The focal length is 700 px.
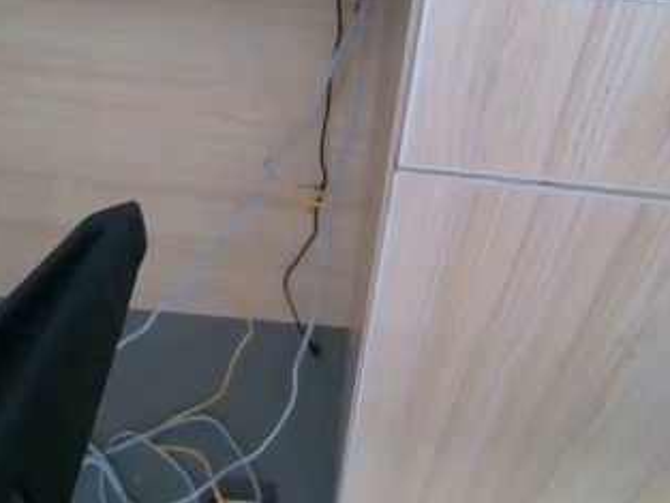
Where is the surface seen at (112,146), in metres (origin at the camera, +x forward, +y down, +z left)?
(1.132, -0.162, 0.343)

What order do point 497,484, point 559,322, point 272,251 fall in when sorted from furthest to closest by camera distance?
point 272,251 → point 497,484 → point 559,322

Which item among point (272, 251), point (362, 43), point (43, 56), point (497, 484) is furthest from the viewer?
point (272, 251)

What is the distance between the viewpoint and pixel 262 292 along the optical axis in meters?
1.347

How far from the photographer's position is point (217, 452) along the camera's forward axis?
4.025 feet

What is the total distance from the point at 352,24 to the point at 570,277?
0.548 m

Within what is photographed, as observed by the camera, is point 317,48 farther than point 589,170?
Yes

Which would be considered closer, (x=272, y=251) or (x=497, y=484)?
(x=497, y=484)

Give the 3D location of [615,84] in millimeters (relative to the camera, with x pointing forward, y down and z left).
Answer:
(383, -90, -153)

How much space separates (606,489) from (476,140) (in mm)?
485

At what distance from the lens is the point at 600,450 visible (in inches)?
26.51

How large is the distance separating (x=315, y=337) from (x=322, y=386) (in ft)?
0.339

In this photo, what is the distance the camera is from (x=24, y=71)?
1.047 metres

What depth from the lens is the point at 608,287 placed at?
503 millimetres

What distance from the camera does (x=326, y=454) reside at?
122.8 centimetres

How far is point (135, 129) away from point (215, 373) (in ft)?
1.539

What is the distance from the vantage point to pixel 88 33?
39.01 inches

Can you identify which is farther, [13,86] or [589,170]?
[13,86]

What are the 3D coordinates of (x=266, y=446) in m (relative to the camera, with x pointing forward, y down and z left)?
(1.233, 0.333, 0.114)

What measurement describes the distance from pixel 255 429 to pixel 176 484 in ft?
0.514

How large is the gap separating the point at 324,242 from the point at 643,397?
0.707m

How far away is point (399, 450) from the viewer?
0.713m

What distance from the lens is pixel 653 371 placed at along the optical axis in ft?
1.877
